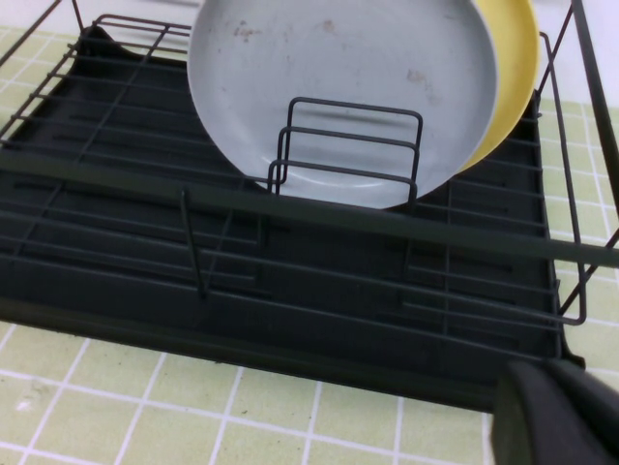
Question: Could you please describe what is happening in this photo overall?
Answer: A black wire dish rack with a dark tray beneath it holds two upright plates, a pale bluish-grey one in front and a yellow one behind. The rack stands on pale green tiles with light grout lines. Part of a dark, blurry object, probably the gripper, shows in the lower right corner.

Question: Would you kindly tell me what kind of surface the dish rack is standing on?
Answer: It is standing on a surface of pale green square tiles with light grout lines.

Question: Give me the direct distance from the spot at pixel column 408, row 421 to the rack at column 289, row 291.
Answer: 10.6 centimetres

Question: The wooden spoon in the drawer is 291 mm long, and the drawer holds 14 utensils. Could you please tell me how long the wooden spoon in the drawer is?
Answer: The wooden spoon is 291 mm long.

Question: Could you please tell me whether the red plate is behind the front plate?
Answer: The plate behind is yellow, not red.

